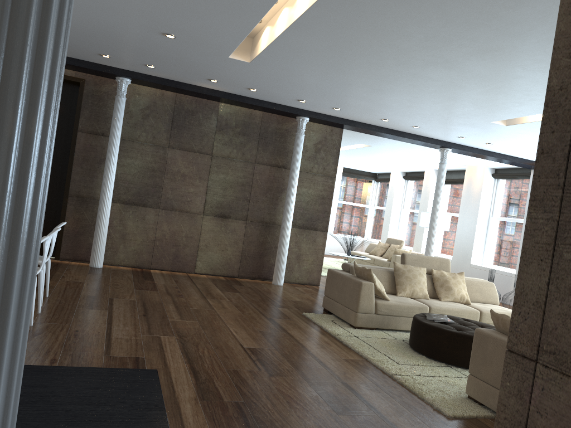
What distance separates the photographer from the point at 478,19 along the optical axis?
387 cm

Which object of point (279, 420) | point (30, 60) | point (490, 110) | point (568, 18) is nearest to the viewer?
point (30, 60)

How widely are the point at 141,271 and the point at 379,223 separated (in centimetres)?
1046

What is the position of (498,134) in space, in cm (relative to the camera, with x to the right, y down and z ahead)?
(342, -128, 794)

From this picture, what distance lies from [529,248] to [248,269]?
7450 mm

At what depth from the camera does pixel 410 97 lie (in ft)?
21.3

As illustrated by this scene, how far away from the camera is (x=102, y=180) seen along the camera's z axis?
7497mm

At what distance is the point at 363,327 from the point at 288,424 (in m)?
3.03

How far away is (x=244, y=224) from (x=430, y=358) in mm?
4301

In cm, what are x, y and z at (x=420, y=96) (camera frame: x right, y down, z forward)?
(173, -152, 635)

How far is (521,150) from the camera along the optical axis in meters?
8.97

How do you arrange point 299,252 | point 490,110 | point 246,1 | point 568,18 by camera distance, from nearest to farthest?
point 568,18 → point 246,1 → point 490,110 → point 299,252

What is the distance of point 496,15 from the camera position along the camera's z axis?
3.75 metres

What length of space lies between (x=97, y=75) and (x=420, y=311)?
5798 mm

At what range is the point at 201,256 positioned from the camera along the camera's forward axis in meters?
8.30

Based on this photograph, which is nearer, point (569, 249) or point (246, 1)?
point (569, 249)

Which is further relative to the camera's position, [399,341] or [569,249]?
[399,341]

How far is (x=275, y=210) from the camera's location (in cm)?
866

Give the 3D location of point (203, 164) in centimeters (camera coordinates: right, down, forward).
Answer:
(-137, -82, 821)

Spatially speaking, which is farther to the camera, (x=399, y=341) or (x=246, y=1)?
(x=399, y=341)

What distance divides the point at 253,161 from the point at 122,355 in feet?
16.8

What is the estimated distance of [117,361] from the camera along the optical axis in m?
3.65

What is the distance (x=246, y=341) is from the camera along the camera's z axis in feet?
15.4
